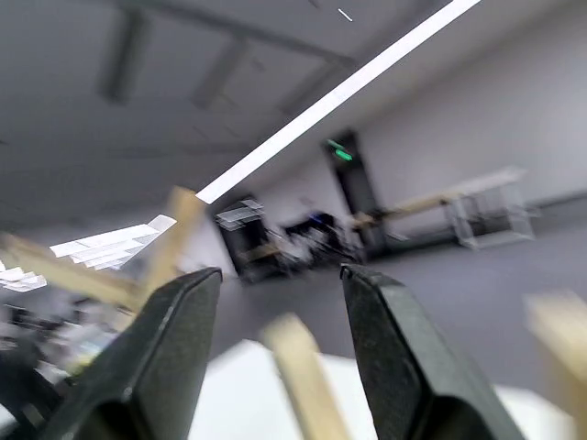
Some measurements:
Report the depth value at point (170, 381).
Maybe 6.5 cm.
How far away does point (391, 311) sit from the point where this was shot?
Maybe 6.4 cm.
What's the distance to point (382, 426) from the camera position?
Somewhere near 6.7 cm.
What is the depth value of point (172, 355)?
I'd say 6.6 cm.
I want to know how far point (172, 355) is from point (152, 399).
Around 0.9 cm, point to point.
